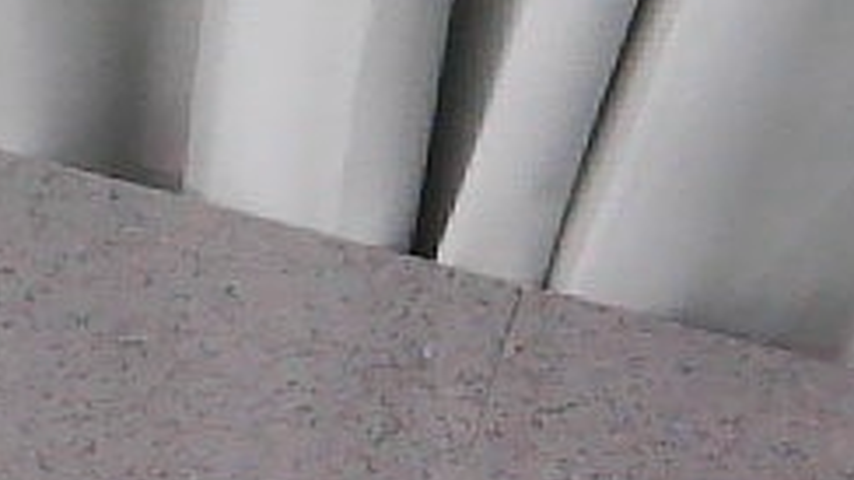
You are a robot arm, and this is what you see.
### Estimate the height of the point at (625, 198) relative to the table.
4.7cm

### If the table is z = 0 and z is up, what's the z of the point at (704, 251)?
2.9cm

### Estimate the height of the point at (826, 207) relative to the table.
4.4cm

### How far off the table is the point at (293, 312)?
0.0cm

